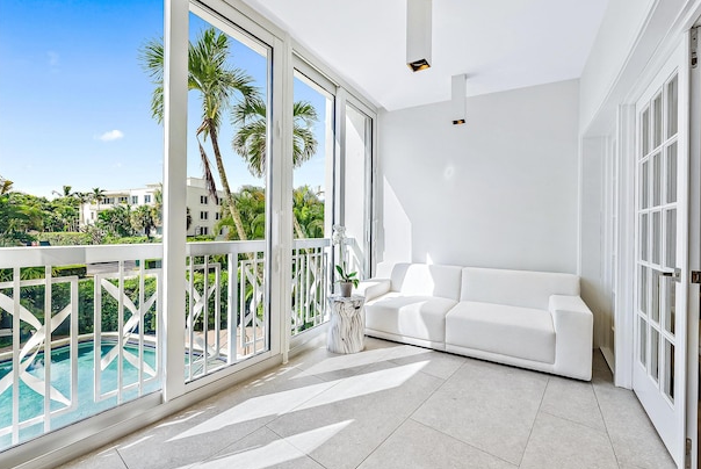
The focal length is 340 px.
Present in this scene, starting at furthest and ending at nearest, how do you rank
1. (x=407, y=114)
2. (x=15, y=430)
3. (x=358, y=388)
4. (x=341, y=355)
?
(x=407, y=114) → (x=341, y=355) → (x=358, y=388) → (x=15, y=430)

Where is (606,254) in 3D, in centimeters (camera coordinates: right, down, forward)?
(237, 19, 313)

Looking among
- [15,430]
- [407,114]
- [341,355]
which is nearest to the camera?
[15,430]

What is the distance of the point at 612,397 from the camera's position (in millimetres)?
2300

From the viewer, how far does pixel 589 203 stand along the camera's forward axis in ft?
10.7

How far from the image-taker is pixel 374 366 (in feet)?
9.22

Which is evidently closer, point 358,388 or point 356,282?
point 358,388

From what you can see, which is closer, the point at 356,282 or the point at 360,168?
the point at 356,282

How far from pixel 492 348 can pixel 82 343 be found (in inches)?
115

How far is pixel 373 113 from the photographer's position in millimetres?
4403

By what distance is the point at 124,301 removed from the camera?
6.67ft

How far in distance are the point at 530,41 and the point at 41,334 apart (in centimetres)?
388

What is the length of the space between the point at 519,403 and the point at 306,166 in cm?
269

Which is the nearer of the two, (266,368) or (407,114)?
(266,368)

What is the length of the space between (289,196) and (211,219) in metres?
0.71

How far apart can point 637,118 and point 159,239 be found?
10.6 feet

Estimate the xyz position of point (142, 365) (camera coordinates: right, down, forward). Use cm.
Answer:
(-129, 81, 208)

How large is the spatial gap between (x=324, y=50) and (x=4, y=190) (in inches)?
98.7

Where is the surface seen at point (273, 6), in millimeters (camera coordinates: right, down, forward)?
(-562, -1656, 2475)

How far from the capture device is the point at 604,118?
2.73 meters

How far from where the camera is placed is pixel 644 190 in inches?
84.0

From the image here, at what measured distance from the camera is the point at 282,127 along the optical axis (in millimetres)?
2835

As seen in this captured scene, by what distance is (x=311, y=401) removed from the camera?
2223 mm
